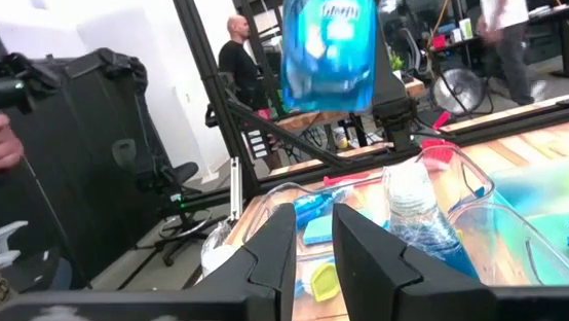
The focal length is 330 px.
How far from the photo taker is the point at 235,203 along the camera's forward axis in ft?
2.470

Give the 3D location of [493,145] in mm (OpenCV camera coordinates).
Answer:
(409, -29, 644)

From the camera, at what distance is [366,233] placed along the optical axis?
0.273 ft

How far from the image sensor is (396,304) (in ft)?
0.202

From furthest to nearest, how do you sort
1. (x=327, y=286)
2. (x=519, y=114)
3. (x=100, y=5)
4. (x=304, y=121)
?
(x=100, y=5)
(x=304, y=121)
(x=519, y=114)
(x=327, y=286)

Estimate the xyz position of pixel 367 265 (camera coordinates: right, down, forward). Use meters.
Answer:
(0.019, 0.024, 0.076)

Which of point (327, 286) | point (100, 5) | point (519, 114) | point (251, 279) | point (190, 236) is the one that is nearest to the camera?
point (251, 279)

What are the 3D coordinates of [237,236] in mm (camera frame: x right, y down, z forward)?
(-89, 143, 634)

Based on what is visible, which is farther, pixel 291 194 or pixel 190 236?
pixel 190 236

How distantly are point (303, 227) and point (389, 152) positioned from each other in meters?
0.297

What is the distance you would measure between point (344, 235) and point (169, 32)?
13.224 feet

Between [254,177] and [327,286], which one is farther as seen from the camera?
[254,177]

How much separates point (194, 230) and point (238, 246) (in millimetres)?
2388

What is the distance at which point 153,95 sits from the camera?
3.757m

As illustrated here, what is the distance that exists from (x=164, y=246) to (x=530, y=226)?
9.783 feet

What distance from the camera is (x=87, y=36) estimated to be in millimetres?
3623

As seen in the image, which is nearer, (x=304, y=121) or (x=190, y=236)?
(x=304, y=121)

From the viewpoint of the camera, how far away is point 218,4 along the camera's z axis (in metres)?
3.650

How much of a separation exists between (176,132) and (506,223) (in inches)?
148.69

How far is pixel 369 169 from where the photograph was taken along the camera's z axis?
0.741 metres

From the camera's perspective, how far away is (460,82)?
305.0 centimetres

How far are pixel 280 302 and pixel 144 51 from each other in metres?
4.069

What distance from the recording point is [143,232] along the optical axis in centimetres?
324.7
